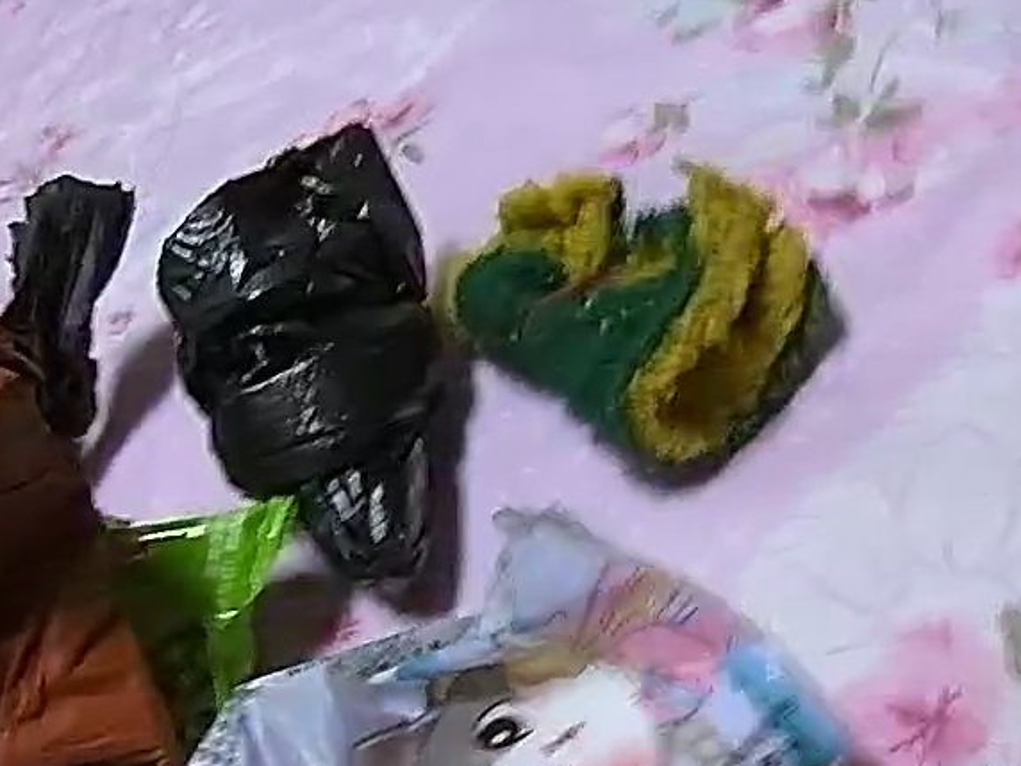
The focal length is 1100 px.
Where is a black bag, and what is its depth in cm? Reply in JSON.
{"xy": [293, 288], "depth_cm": 17.6}
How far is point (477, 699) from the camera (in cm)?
13.1
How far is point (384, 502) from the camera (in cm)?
17.5
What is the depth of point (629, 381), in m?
0.162
